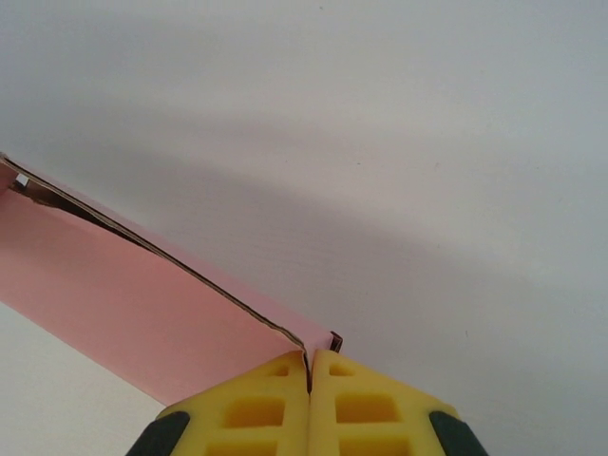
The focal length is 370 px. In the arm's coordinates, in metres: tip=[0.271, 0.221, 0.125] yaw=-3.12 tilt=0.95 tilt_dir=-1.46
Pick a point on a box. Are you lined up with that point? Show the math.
Box: pixel (165, 320)
Going straight down, the gripper lands at: (337, 397)
Offset right in the image ~ -0.048 m
Offset up in the image ~ 0.017 m
Image right, in the arm's axes = (cos(yaw), sin(yaw)) = (cos(-3.12), sin(-3.12)) = (-1.000, -0.022)
Image up, in the arm's axes = (-sin(yaw), cos(yaw)) = (0.022, -1.000)
Move = offset right * image right + offset up * image up = -0.048 * (-1.000, -0.022) + 0.017 * (0.022, -1.000) = (0.048, -0.016) m
Goal = tip + move = (0.271, 0.221) + (0.048, -0.016) = (0.319, 0.205) m
Distance to move = sqrt(0.048**2 + (-0.016)**2) = 0.051 m
Lined up (within 0.02 m)? 0.051 >= 0.02, so no
